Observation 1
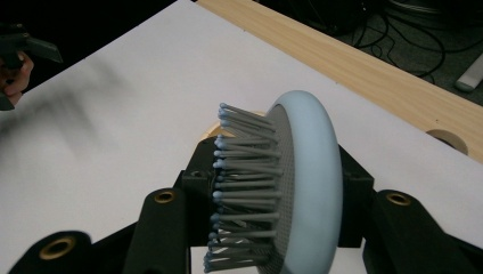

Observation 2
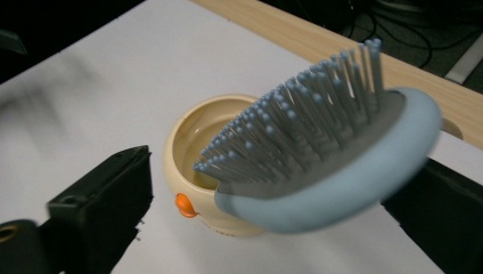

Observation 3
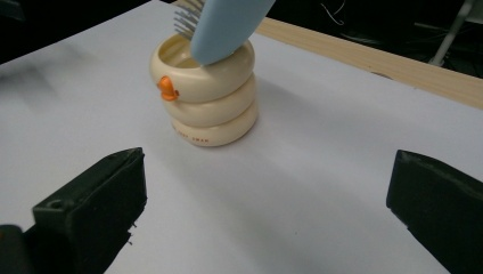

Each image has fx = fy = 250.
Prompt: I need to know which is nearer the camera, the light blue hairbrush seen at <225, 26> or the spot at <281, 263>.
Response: The light blue hairbrush seen at <225, 26>

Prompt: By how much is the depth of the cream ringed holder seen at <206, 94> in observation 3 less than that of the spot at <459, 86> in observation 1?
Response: 862 mm

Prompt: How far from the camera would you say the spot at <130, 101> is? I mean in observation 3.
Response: 355 mm

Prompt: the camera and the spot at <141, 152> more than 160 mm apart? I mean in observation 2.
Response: No

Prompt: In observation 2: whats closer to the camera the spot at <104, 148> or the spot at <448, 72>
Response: The spot at <104, 148>

